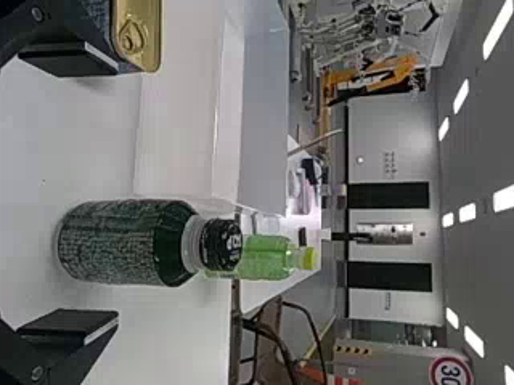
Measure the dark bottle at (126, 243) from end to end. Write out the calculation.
True size ≈ 13.6 cm
Edge pixels: (57, 243), (241, 243)
Size in the image = 241 - 57 = 184 px
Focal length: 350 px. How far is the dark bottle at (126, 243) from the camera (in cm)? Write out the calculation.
Depth = focal length · true size / size in the image = 350 · 13.6 / 184 = 25.9 cm
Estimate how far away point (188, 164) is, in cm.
31.9
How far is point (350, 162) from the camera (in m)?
7.678
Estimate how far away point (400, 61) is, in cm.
546.8
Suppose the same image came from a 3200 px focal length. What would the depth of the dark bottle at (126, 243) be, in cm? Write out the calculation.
Depth = focal length · true size / size in the image = 3200 · 13.6 / 184 = 236.5 cm
